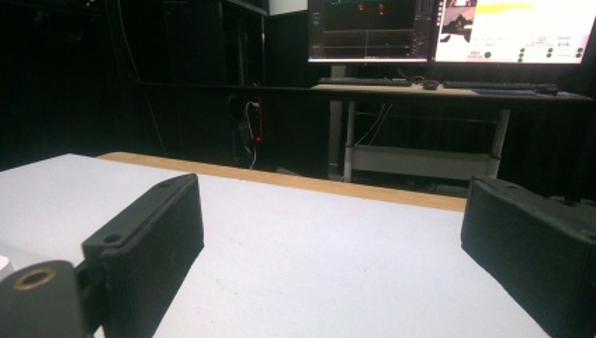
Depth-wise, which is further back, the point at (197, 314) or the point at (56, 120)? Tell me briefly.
The point at (56, 120) lies farther out.
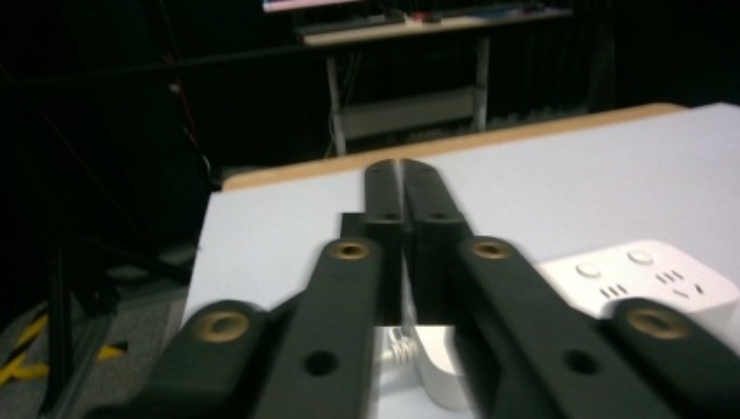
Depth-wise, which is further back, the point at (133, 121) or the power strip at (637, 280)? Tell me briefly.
The point at (133, 121) lies farther out.
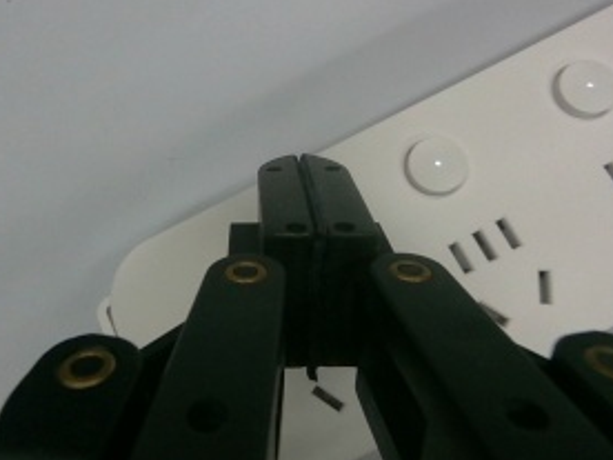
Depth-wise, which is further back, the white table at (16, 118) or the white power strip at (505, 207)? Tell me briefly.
The white table lies farther out.
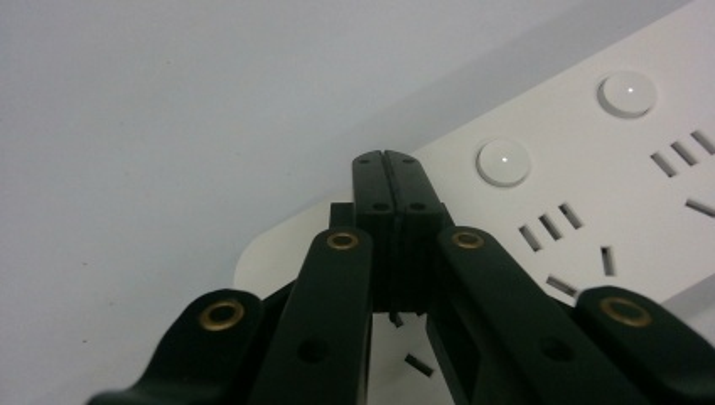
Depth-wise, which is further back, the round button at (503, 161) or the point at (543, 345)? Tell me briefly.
The round button at (503, 161) lies farther out.
